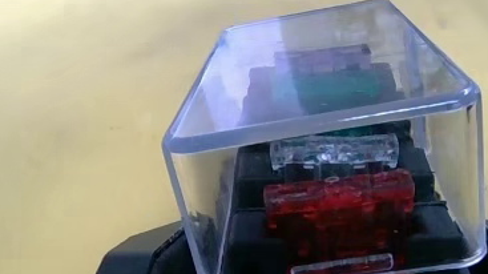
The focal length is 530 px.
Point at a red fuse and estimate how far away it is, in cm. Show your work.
Position in the image: (343, 225)
Edge pixels: (271, 234), (408, 218)
Apparent span = sqrt((408 - 271)^2 + (234 - 218)^2) = 138 px
Actual span: about 1.9 cm
Depth = focal length * actual span / apparent span = 530 * 1.9 / 138 = 7.3 cm
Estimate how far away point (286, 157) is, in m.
0.077
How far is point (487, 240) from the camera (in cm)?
8.1
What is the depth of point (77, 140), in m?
0.158
